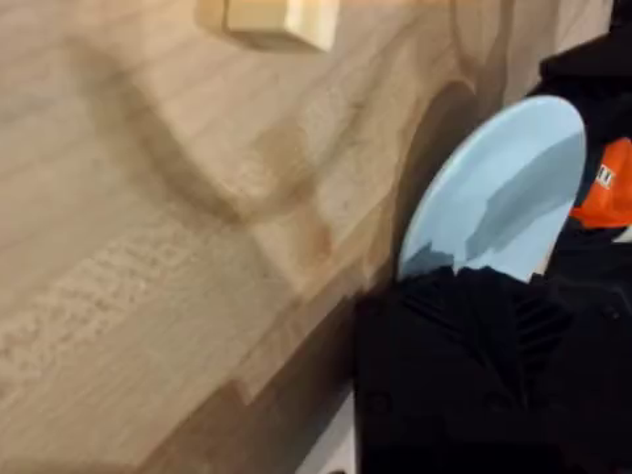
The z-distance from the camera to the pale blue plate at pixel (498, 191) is 19 cm.
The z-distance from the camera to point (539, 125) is 18 cm.
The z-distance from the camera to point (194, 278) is 10 cm.
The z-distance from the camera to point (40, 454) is 8 cm.
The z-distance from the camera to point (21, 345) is 7 cm.
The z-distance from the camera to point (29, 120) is 7 cm.
